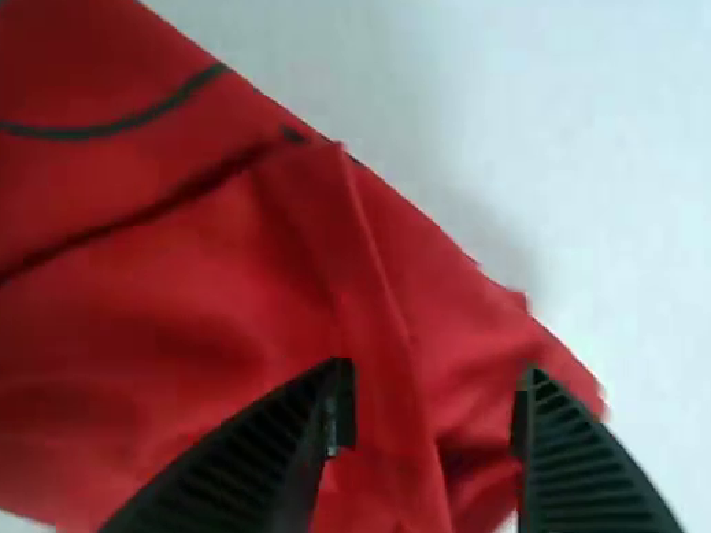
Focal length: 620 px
is the camera less than 0.2 m away from the point at (x=45, y=396)
Return a boolean.
Answer:
True
Which is nearer to the camera, would you say: the point at (x=695, y=361) or the red shirt at (x=143, y=307)? Reply in plain English.
Answer:
That would be the red shirt at (x=143, y=307).
How far is the point at (x=118, y=177) from me, looking through this camera? A rough figure will do. Reply in plain English.
Answer:
Roughly 0.15 m.
the depth at the point at (x=492, y=132)? A rough figure will do. Reply in plain English.
Answer:
Its depth is about 0.17 m.
If I'm looking through this camera, how far away is the point at (x=243, y=415)? A rough figure will do. Reply in plain English.
Answer:
Depth: 0.11 m.
i need the depth for the point at (x=634, y=340)
A rough figure will do. Reply in plain English.
Answer:
The camera is 0.18 m from the point at (x=634, y=340).
Checking: how far is the red shirt at (x=143, y=307) from the point at (x=243, y=415)? A rough figure will do. Reply in plain English.
Answer:
Roughly 0.05 m in a straight line.
